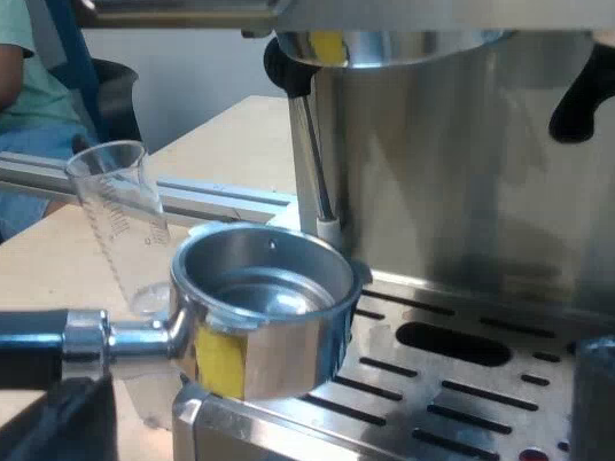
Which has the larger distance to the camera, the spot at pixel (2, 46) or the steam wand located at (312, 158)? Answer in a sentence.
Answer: The spot at pixel (2, 46) is further.
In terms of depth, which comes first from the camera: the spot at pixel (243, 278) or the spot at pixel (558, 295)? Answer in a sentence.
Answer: The spot at pixel (243, 278) is closer to the camera.
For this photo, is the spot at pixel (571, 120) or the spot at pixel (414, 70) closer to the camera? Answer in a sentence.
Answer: The spot at pixel (571, 120) sits closer.
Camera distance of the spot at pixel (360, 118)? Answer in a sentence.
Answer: The depth is 34.5 cm.
